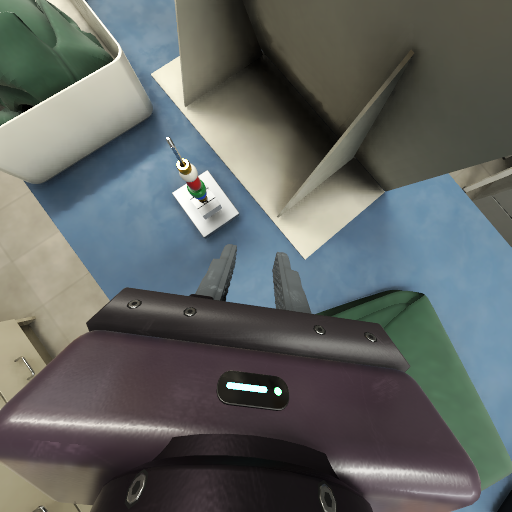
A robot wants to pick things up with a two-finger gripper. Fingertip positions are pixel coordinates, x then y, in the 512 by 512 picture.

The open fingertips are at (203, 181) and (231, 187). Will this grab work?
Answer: No

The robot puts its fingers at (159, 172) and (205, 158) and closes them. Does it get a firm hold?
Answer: Yes

